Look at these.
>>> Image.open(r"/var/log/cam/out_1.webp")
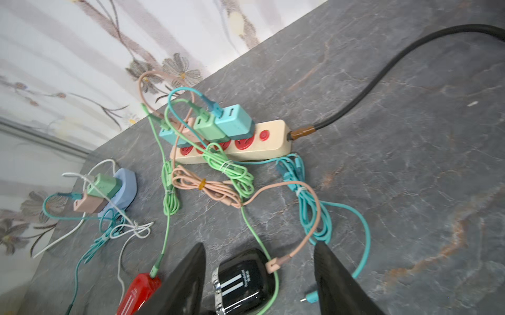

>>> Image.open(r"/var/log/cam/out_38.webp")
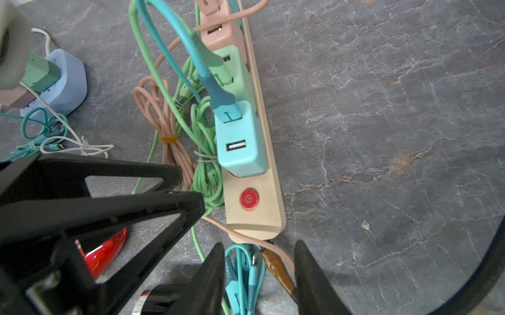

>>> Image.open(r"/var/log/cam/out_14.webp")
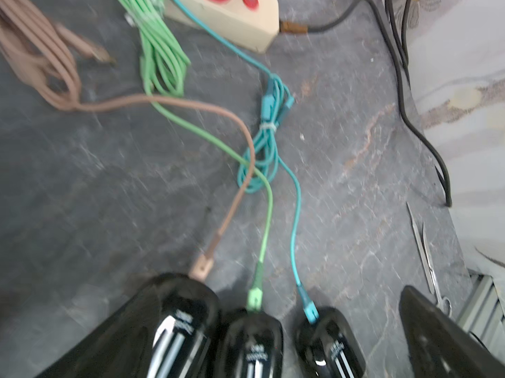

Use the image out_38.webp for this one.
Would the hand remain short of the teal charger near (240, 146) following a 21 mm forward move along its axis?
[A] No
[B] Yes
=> B
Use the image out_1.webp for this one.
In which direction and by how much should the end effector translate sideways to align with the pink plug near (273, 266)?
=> right: 17 mm
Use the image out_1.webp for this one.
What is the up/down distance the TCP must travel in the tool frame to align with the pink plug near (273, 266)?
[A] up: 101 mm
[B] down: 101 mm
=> B
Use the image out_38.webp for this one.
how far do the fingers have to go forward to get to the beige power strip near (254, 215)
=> 33 mm
